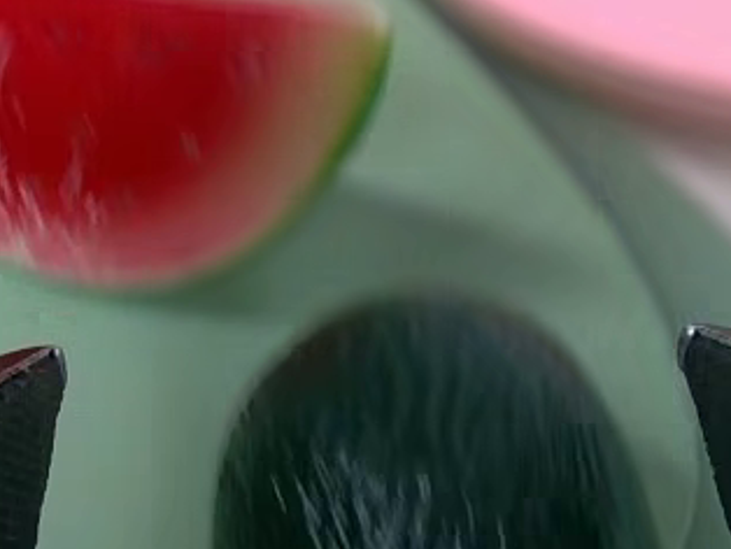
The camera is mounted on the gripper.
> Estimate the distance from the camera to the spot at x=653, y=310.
approx. 17.9 cm
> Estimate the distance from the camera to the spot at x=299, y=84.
approx. 14.9 cm
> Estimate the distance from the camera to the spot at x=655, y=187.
approx. 19.9 cm
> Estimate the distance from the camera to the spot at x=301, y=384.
approx. 11.7 cm
